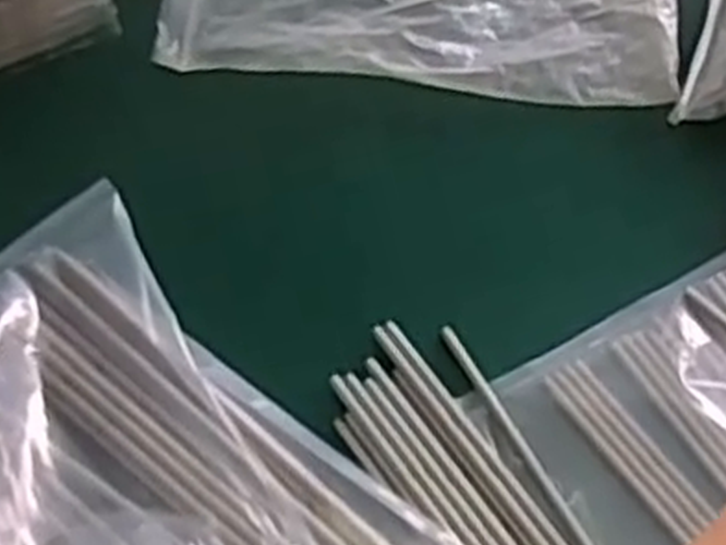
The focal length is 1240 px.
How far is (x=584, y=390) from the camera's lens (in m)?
0.59

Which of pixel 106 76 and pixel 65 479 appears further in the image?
pixel 106 76

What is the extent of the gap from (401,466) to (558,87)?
23.8 cm

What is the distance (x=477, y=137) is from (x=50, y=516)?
29.2cm

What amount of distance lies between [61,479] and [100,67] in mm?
250

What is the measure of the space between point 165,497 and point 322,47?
0.27 meters

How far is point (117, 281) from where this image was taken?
61.1 centimetres

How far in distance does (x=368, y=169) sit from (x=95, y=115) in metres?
0.15

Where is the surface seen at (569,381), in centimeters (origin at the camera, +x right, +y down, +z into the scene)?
(9.9, 5.3, 59.0)

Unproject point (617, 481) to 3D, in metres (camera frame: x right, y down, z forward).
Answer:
(0.117, 0.096, 0.562)

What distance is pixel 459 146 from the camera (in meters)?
0.67

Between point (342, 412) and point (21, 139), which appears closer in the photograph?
point (342, 412)

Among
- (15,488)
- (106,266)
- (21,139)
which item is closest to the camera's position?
(15,488)

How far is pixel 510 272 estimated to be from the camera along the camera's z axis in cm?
64.9

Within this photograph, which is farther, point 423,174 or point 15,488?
point 423,174

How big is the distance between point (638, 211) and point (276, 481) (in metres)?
0.24

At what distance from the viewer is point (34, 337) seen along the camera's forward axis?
591 mm

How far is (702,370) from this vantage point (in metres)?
0.59

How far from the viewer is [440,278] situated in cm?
65.3

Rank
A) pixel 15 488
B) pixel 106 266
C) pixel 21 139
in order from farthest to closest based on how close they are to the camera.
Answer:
pixel 21 139, pixel 106 266, pixel 15 488

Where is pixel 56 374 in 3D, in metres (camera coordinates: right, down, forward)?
(-0.141, 0.047, 0.586)

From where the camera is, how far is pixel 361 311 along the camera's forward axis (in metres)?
0.65

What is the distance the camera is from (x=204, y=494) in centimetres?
55.5
